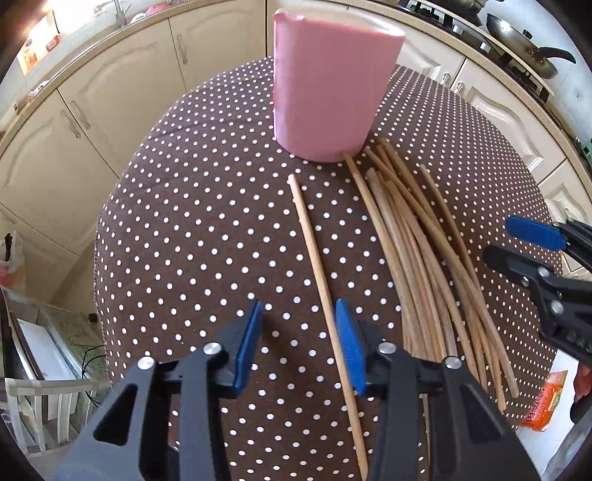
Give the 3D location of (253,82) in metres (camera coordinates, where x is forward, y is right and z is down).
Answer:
(0.216, -0.053, -0.198)

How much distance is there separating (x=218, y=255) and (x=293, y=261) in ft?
0.16

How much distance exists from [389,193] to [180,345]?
179mm

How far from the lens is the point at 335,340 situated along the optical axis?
0.12 metres

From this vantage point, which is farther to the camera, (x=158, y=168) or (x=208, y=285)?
(x=158, y=168)

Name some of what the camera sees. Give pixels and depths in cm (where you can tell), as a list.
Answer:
- pan [515, 40]
- round brown polka-dot table [207, 221]: 14.8 cm
- orange packet [544, 403]
- pink cylindrical cup [333, 85]: 10.3 cm

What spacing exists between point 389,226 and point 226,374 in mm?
132

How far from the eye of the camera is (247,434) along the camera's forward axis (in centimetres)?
9.9

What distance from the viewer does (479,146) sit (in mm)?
209

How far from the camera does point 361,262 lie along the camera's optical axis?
144 millimetres

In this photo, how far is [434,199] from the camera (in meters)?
0.17

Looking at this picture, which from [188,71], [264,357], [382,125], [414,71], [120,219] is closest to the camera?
[264,357]

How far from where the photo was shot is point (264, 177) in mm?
164

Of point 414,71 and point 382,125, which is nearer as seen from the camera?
point 382,125

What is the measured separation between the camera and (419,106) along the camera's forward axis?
8.61 inches

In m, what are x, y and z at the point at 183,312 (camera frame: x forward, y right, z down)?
(0.126, -0.071, 0.041)

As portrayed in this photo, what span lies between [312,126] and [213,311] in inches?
5.30

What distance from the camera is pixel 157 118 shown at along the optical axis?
65.1 centimetres
